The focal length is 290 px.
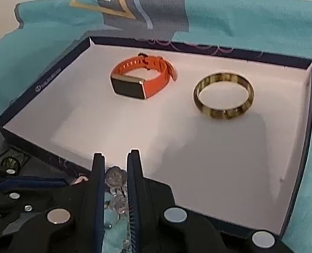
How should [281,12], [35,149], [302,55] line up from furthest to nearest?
1. [281,12]
2. [302,55]
3. [35,149]

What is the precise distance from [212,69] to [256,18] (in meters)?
0.115

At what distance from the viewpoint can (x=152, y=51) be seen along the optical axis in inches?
13.58

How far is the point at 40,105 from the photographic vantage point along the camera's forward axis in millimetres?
323

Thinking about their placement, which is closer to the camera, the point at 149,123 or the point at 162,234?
the point at 162,234

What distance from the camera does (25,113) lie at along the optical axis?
1.023 feet

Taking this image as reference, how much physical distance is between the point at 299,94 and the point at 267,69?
0.144ft

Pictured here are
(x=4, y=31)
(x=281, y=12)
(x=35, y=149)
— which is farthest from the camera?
(x=4, y=31)

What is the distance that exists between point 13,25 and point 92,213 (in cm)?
77.0

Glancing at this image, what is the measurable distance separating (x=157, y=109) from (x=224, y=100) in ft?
0.229

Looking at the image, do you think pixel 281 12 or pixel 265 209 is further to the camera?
pixel 281 12

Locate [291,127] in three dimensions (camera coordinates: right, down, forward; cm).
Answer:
(12.5, 0.4, 24.2)

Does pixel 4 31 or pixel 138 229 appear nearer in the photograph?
pixel 138 229

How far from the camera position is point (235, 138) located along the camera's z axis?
0.815 feet

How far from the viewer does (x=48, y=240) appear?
0.066 meters

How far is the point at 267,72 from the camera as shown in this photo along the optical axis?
0.937ft

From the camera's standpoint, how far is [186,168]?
0.780 feet

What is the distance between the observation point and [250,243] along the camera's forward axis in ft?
0.232

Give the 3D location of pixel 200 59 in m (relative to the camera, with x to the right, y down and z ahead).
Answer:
(0.053, -0.076, 0.317)

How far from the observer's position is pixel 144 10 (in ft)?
1.416

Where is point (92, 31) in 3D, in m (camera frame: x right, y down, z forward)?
(-0.106, -0.161, 0.454)

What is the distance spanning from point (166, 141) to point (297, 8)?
245 millimetres

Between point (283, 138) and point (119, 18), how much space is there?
1.160 feet
